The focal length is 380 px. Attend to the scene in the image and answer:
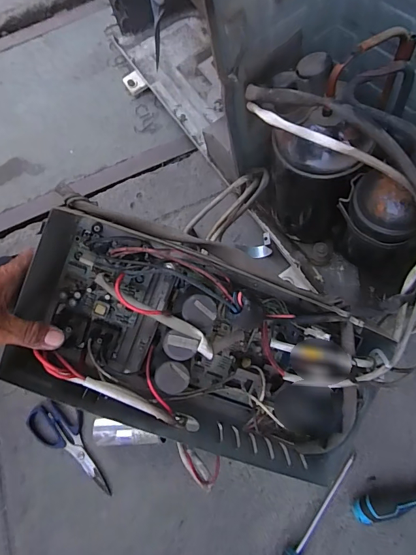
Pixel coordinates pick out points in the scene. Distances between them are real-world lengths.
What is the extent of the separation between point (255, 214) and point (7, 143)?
0.57 m

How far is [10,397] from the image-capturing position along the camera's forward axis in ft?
2.14

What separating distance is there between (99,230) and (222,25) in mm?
232

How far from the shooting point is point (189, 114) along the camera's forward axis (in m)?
0.73

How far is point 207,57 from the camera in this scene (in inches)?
30.77

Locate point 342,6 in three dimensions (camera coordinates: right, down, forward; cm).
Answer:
(15.2, -30.6, 42.0)

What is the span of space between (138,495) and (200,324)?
34.4cm

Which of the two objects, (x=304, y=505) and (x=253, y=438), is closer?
(x=253, y=438)

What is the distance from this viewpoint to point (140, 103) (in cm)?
80.6

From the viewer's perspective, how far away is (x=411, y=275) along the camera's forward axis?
36.6 cm

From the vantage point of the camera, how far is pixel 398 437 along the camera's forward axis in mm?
547

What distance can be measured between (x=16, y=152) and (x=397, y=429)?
867 mm

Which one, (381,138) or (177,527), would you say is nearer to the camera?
(381,138)

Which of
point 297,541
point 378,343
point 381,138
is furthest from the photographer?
point 297,541

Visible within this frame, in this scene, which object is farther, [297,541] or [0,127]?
[0,127]

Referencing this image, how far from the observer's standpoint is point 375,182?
38.5cm

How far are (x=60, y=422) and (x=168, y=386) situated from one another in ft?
1.04

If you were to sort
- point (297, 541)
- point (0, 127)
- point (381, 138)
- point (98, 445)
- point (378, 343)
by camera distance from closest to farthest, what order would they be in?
point (381, 138) < point (378, 343) < point (297, 541) < point (98, 445) < point (0, 127)

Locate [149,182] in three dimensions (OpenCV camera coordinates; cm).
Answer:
(-10.8, -17.9, 71.4)

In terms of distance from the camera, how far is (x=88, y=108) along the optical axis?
81.0cm

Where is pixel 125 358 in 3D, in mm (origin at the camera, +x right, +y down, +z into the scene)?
(-93, 91, 444)

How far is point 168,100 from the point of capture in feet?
2.48

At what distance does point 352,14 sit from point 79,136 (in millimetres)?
562
